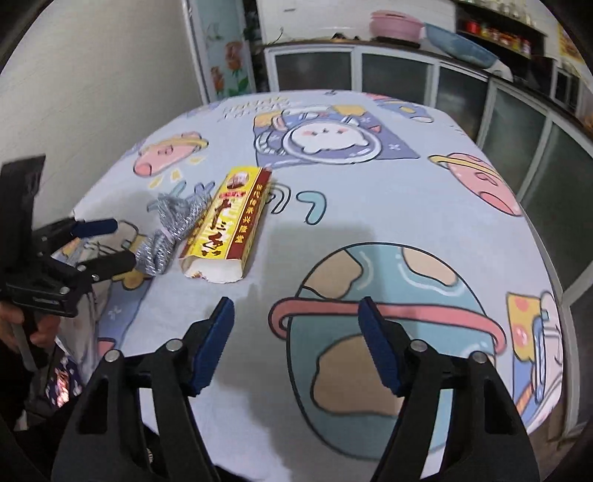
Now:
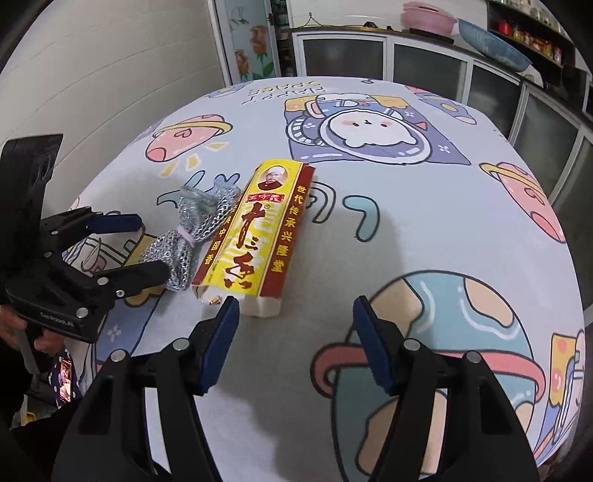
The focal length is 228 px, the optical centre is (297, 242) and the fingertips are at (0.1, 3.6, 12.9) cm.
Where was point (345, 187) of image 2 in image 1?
[299, 185]
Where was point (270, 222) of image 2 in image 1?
[235, 211]
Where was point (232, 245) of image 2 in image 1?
[207, 228]
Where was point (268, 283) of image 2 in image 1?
[232, 250]
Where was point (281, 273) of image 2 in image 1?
[242, 243]
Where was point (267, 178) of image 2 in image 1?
[233, 181]
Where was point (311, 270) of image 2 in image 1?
[269, 245]
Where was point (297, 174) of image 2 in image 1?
[256, 176]
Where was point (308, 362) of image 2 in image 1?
[266, 312]
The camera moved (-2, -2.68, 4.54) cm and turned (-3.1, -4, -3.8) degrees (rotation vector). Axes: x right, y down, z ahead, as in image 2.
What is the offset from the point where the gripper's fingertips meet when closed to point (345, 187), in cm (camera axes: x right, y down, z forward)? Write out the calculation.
In image 1: (299, 185)
Lens distortion: small
With the camera's turn undone = (299, 185) rotated by (3.1, 4, 3.8) degrees = (319, 172)
Parallax in x = 319 - 345 = -26 px
Pixels from centre = 319 - 297 = 22 px
Depth = (focal length * move right - pixels from centre * move ahead) / parallax = (228 * (-2) - 22 * 4.54) / (-26) = (-456 - 99.88) / (-26) = -555.88 / (-26) = 21.4 cm
Right of the camera ~ 4.6 cm
Down from the camera ~ -5.4 cm
Offset = (right, down, depth) - fingertips = (4.6, -5.4, 21.4) - (0.1, 3.6, 12.9) = (4.5, -9.0, 8.5) cm
If I closed now, would that point be between the fingertips? no
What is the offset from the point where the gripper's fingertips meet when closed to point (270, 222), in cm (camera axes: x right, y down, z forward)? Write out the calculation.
In image 1: (235, 211)
Lens distortion: small
With the camera's turn undone = (235, 211) rotated by (3.1, 4, 3.8) degrees = (254, 195)
Parallax in y = 195 - 222 = -27 px
Pixels from centre = 195 - 242 = -47 px
Depth = (focal length * move down - pixels from centre * move ahead) / parallax = (228 * (-2.68) - (-47) * 4.54) / (-27) = (-611.04 - (-213.38)) / (-27) = -397.66 / (-27) = 14.7 cm
Right of the camera = (x - centre x) * depth / focal length = (270 - 297) * 14.7 / 228 = -1.7 cm
Down from the camera = (y - centre y) * depth / focal length = (222 - 242) * 14.7 / 228 = -1.3 cm
Offset = (right, down, depth) - fingertips = (-1.7, -1.3, 14.7) - (0.1, 3.6, 12.9) = (-1.8, -4.9, 1.8) cm
If I closed now, would that point be between the fingertips? no
